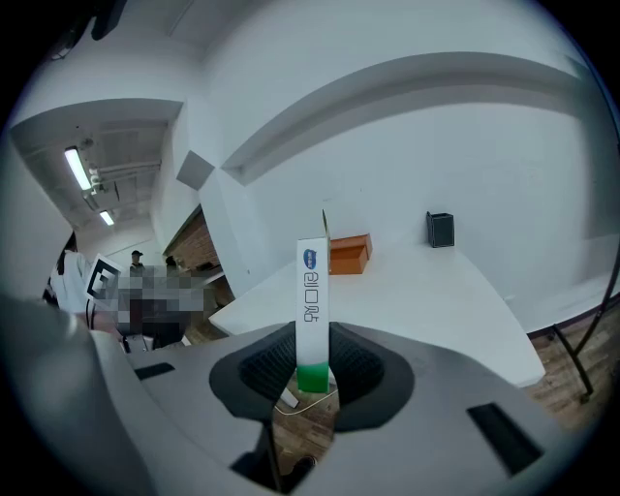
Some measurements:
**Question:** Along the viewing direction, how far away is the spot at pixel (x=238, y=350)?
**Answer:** 62 mm

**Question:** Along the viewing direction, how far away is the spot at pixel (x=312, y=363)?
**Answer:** 90 mm

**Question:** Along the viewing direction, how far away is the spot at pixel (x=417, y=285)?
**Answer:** 365 mm

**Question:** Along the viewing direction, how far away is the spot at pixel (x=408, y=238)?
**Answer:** 650 mm

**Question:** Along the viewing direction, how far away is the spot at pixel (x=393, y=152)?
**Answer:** 560 mm

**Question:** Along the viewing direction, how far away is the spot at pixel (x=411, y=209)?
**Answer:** 605 mm

